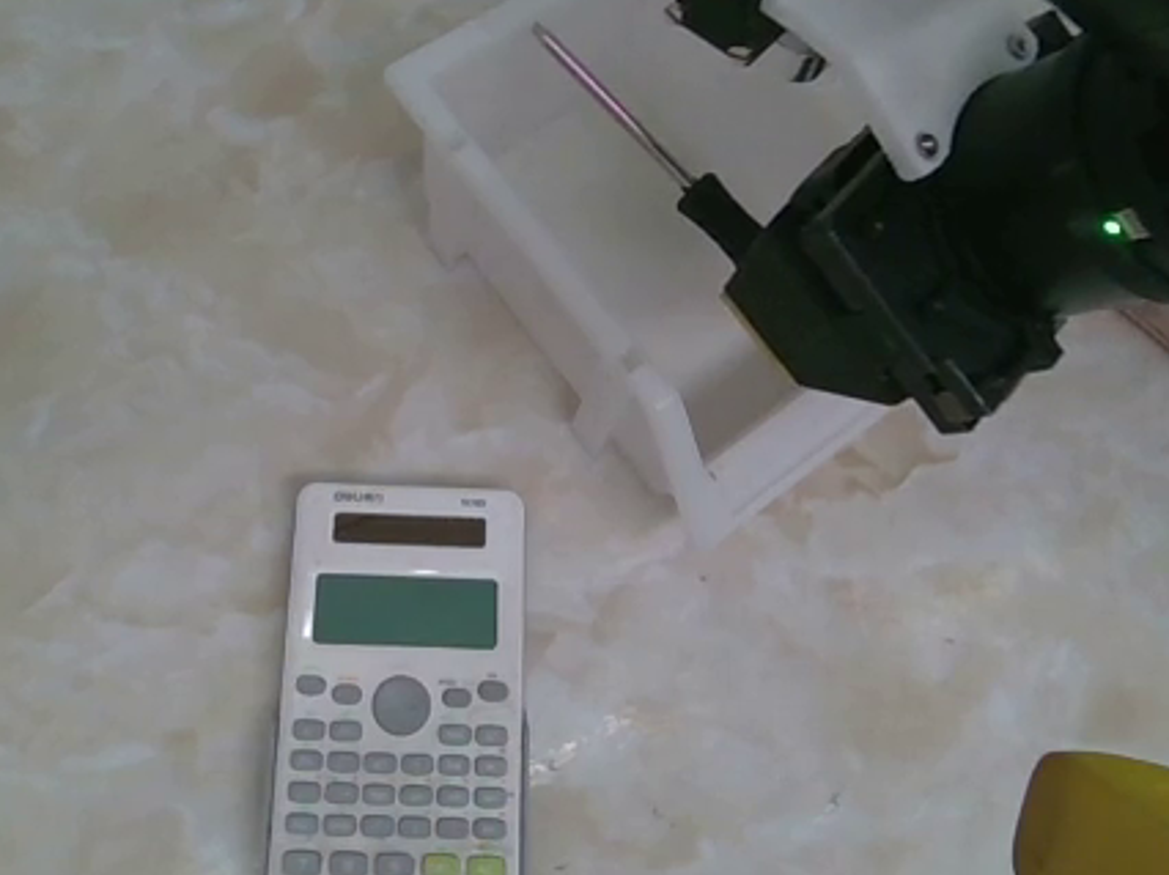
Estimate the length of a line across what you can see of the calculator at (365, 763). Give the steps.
Real span ≈ 7.8 cm
Edge pixels: (276, 761), (523, 769)
Span in pixels = √((523 - 276)² + (769 - 761)²) = 247 px
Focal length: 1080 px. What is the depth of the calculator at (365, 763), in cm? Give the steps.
Depth = focal length × real span / span in pixels = 1080 × 7.8 / 247 = 34.1 cm
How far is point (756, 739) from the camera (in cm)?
36.0
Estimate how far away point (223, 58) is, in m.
0.436
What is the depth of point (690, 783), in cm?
35.5
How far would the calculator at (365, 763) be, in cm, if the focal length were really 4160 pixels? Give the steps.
Depth = focal length × real span / span in pixels = 4160 × 7.8 / 247 = 131.4 cm
